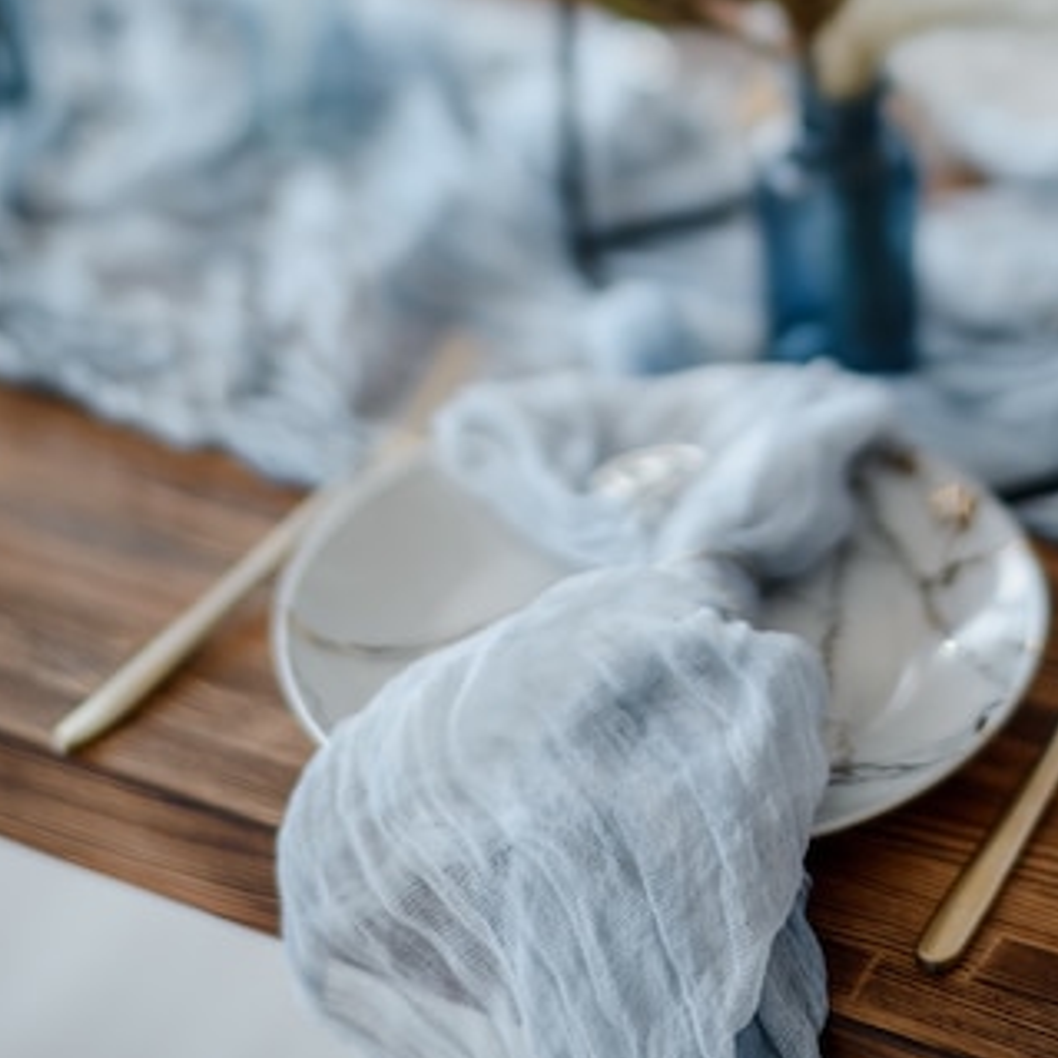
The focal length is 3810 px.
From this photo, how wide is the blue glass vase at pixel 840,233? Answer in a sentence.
The width across the blue glass vase at pixel 840,233 works out to 0.050 metres.

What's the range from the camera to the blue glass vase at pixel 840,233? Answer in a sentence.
The blue glass vase at pixel 840,233 sits 1.269 metres from the camera.

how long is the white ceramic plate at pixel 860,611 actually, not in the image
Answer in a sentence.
The span of the white ceramic plate at pixel 860,611 along its longest direction is 0.227 metres.

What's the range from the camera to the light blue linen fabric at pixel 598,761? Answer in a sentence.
The estimated depth of the light blue linen fabric at pixel 598,761 from the camera is 1.033 metres.

